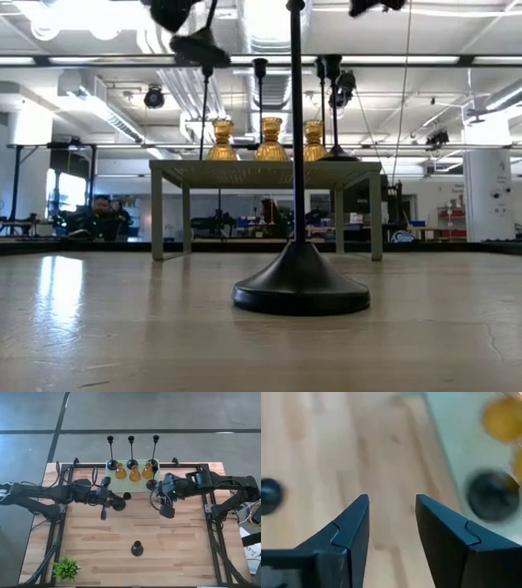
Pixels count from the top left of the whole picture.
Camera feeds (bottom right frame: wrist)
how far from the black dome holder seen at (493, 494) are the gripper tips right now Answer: My estimate: 196 mm.
